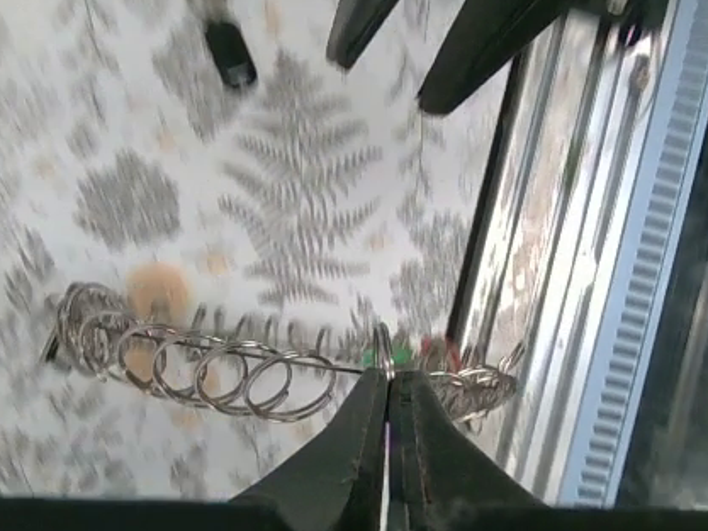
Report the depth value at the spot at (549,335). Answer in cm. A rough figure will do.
Close to 42 cm.
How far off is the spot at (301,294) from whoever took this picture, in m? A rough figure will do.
The depth is 0.42 m.
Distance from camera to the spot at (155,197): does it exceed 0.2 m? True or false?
true
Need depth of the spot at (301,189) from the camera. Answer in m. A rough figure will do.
Around 0.42 m.
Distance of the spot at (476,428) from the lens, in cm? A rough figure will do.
Estimated at 42 cm.
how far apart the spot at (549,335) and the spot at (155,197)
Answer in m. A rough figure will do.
I'd say 0.26 m.
